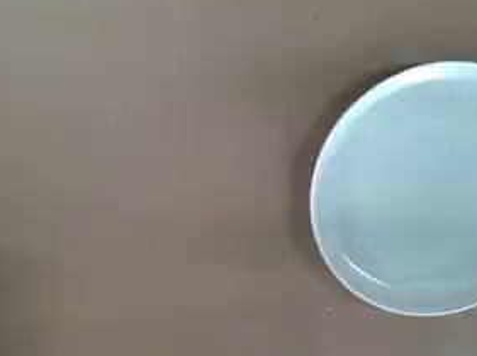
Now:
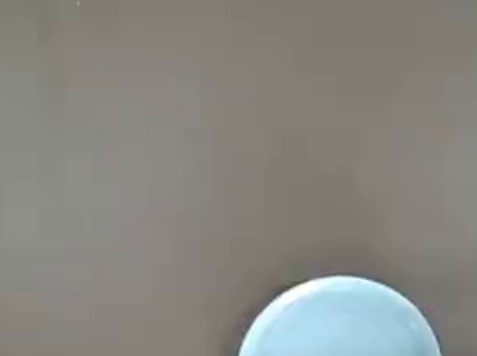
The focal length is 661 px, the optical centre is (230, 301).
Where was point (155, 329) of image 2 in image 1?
[209, 126]
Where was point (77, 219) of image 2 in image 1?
out of view
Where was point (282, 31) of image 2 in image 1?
out of view
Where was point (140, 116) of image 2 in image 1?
out of view
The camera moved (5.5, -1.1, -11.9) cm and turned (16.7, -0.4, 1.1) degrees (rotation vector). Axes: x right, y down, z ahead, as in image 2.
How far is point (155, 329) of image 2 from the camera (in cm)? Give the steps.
Match in image 1: (209, 126)
Lens distortion: small
Without the rotation = (209, 126) rotated by (-16.7, 0.4, -1.1) degrees = (213, 323)
Parallax in x = 213 - 155 = 58 px
Pixels from centre = 213 - 230 = -17 px
Depth = (focal length × move right - pixels from centre × move ahead) / parallax = (661 × 5.5 - (-17) × (-11.9)) / 58 = (3635.5 - 202.3) / 58 = 3433.2 / 58 = 59.2 cm
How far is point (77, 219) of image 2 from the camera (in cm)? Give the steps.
Match in image 1: out of view, so can't triangulate
Depth by eye ≈ 59.1 cm
